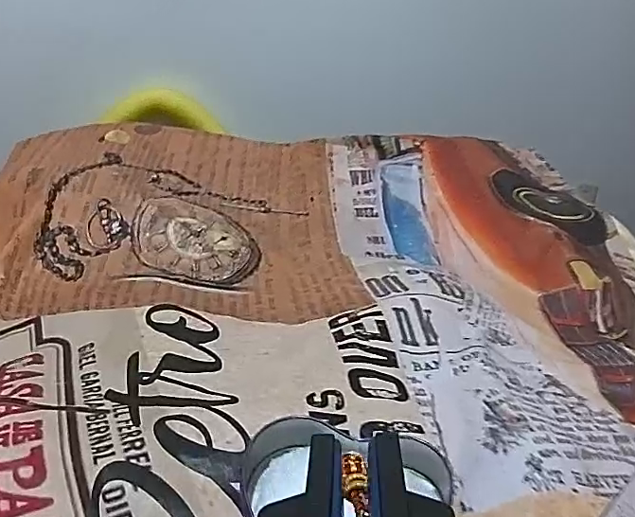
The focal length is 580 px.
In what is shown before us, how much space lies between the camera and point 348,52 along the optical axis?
132.7 cm

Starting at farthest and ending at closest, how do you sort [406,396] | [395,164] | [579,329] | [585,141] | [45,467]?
[585,141], [395,164], [579,329], [406,396], [45,467]

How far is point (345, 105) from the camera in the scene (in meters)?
1.395

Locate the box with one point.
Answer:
(282, 454)

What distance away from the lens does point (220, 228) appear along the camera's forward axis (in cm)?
58.6

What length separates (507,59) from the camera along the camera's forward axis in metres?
1.389

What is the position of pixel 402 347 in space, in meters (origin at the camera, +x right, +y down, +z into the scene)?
(0.060, 0.063, 0.404)

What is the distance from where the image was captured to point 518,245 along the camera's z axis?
0.634m

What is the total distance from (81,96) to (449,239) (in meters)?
1.000

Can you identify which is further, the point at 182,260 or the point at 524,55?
the point at 524,55

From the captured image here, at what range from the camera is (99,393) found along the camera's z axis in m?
0.349

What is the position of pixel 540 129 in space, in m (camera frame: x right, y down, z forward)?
(0.610, -0.366, 1.502)

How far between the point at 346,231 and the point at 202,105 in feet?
2.648

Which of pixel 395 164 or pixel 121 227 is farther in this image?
pixel 395 164

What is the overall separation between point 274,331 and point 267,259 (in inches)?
5.48

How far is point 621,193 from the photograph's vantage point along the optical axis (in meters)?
1.657

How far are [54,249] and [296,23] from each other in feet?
3.158

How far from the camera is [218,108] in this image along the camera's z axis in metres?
1.344
